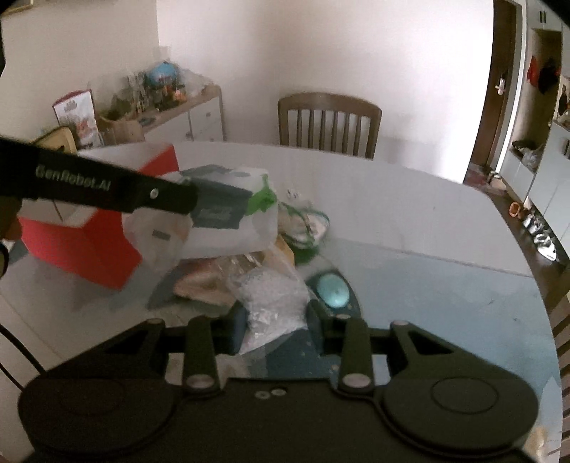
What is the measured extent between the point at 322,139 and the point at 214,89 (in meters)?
0.580

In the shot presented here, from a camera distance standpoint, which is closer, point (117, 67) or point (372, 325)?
point (372, 325)

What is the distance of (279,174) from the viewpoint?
19.44 inches

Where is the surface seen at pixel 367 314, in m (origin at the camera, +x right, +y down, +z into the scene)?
(0.095, 0.077, 0.267)

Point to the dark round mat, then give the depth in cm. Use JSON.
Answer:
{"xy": [353, 303], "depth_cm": 27.8}

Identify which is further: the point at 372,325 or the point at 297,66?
the point at 297,66

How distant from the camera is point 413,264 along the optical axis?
1.044 ft

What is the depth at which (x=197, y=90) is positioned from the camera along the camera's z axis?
3.463ft

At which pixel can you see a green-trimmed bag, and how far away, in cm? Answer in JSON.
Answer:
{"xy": [303, 224], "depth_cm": 31.4}

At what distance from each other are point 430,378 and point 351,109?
1.128 metres

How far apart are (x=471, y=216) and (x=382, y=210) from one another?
0.192m

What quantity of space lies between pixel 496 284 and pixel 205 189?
0.386 metres

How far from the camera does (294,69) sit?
99.6 centimetres

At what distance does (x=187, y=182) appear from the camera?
0.515 feet

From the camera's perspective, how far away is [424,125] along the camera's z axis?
99.8 cm

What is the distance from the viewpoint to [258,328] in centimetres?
12.6

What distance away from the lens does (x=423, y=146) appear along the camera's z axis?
1.069m

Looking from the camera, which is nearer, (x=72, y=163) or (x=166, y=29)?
(x=72, y=163)

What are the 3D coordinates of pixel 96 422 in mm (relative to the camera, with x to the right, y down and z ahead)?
(-36, 36, 34)
